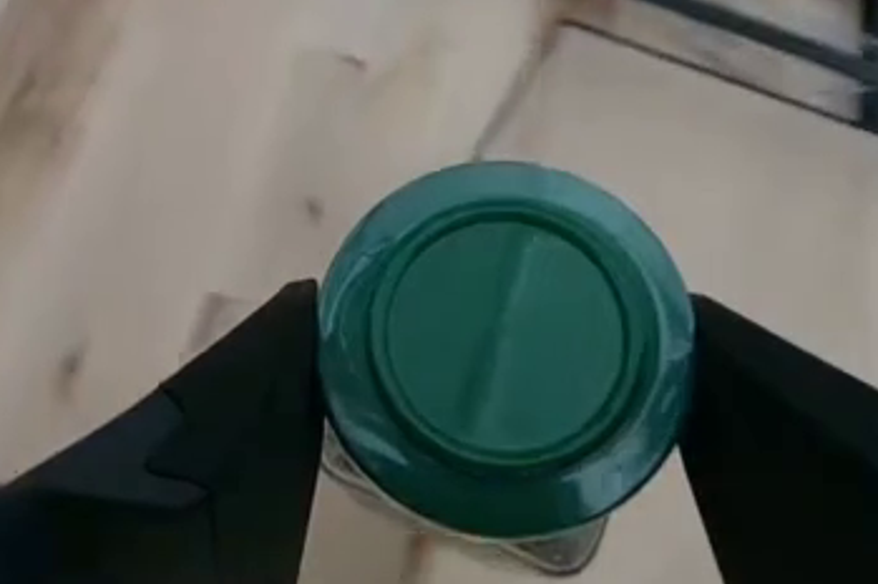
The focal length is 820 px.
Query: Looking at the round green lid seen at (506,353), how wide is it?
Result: Around 4.4 centimeters, I'd say.
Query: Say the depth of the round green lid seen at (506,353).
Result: 9.3 centimeters or so.
